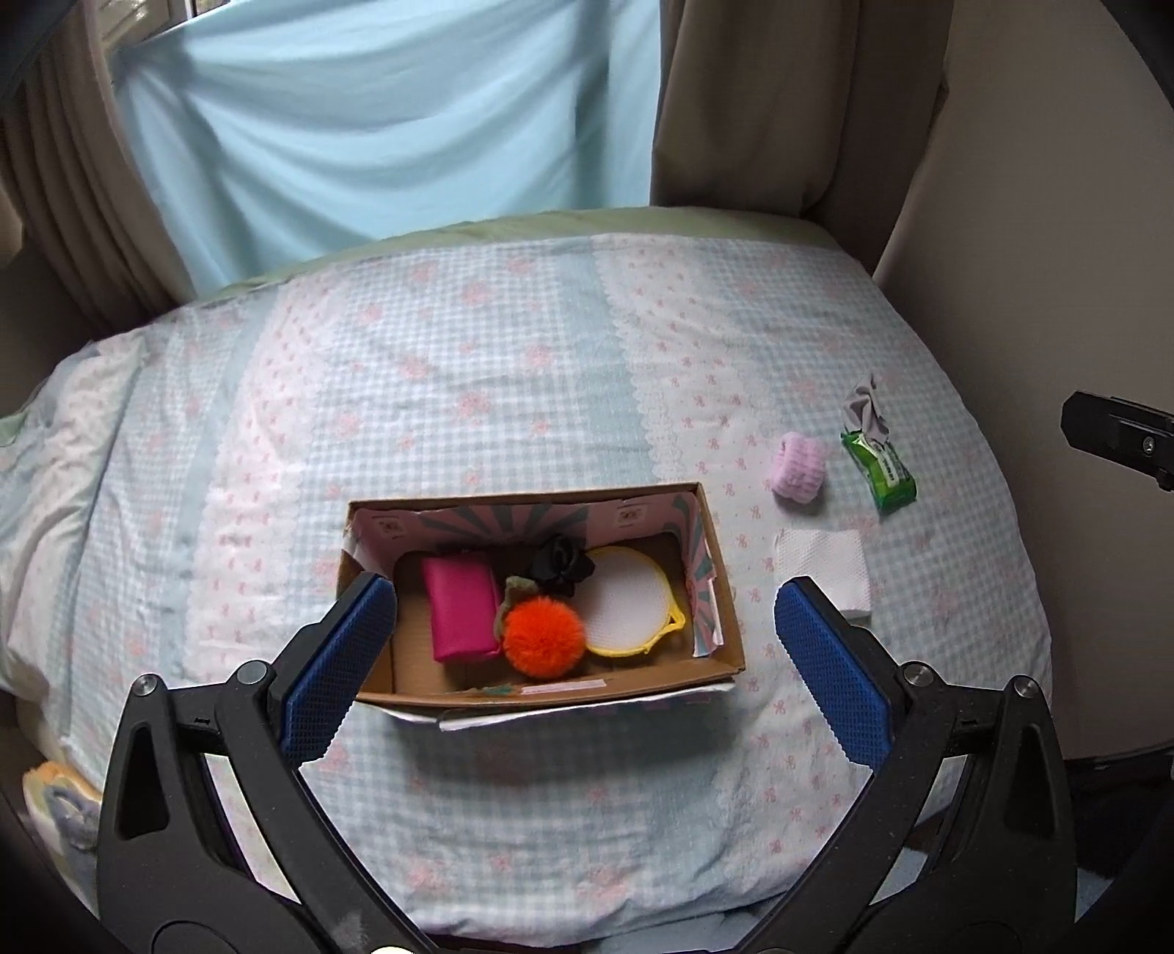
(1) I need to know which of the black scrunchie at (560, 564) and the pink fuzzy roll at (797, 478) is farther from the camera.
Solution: pink fuzzy roll
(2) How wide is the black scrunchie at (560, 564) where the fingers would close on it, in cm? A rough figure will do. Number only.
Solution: 4
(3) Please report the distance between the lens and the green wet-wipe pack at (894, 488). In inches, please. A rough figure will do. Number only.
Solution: 18
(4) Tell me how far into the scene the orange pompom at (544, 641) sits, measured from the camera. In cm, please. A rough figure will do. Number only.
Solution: 35
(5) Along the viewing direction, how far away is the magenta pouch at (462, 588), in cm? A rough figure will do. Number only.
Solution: 38
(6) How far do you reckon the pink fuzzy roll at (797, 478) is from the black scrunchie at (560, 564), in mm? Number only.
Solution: 272
